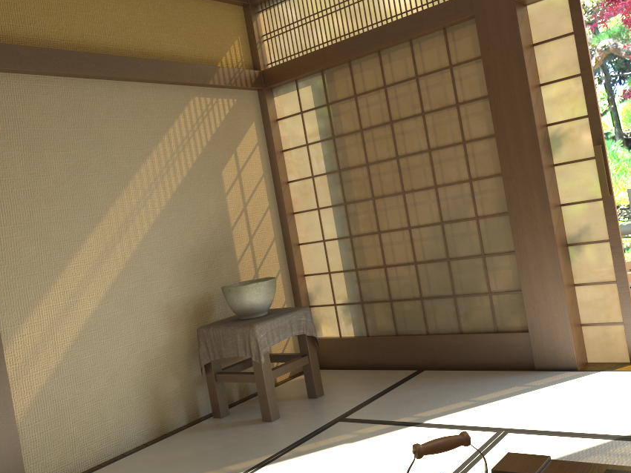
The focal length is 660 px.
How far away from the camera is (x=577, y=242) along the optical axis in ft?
13.1

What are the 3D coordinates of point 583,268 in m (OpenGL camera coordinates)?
(1.63, -0.20, -3.99)

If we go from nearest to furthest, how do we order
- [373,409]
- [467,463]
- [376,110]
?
[467,463], [373,409], [376,110]

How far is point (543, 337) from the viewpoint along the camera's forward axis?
13.1 feet

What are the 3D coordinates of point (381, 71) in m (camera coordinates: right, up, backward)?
(0.46, 1.15, -4.55)

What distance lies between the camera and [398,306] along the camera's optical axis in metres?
4.72

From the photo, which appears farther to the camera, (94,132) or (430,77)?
(430,77)

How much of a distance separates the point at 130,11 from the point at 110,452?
9.03 ft

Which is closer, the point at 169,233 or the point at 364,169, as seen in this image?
the point at 169,233

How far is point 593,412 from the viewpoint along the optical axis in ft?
10.4

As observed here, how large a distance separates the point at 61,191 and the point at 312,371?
6.20 feet

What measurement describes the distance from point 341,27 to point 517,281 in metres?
2.17

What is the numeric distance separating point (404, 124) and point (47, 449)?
2.94 m

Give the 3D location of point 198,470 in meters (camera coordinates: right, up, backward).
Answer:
(-0.59, -1.17, -3.34)

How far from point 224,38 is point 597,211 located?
2914mm

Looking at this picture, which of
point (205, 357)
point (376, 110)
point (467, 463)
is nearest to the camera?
point (467, 463)

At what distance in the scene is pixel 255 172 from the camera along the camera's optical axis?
503 cm

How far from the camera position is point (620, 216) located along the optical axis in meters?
9.27

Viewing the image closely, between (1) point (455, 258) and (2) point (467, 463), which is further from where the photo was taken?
(1) point (455, 258)

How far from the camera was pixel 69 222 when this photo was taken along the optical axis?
3.79 meters

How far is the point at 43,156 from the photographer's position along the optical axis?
371 centimetres

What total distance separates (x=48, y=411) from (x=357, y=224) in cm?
239

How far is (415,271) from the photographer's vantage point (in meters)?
4.60
